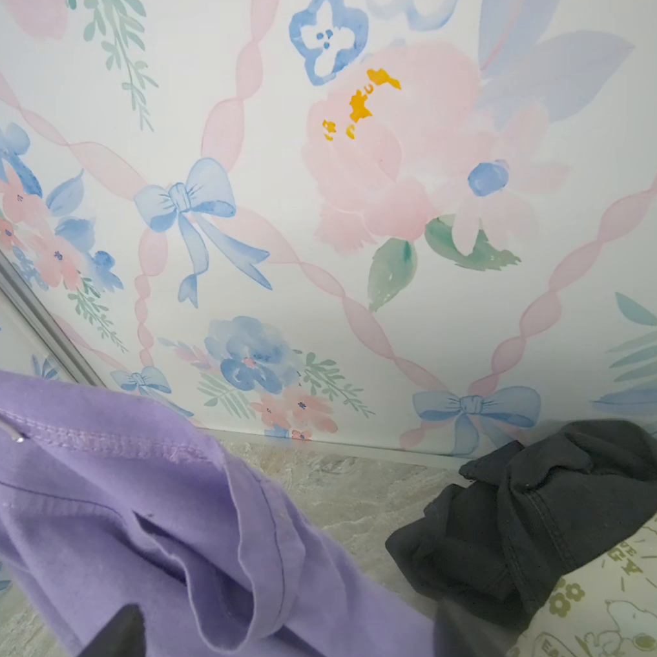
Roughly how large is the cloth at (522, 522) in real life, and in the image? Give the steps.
Physical size ≈ 25.9 cm
Edges: (436, 598), (634, 424)
Size in pixels = sqrt((634 - 436)^2 + (598 - 424)^2) = 264 px
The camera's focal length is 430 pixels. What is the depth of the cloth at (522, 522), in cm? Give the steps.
Distance = focal length * physical size / size in pixels = 430 * 25.9 / 264 = 42.2 cm
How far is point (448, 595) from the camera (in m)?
0.421
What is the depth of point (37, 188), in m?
0.576
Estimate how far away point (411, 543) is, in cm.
42.7
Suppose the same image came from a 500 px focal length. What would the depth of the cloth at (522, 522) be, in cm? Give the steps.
Distance = focal length * physical size / size in pixels = 500 * 25.9 / 264 = 49.1 cm
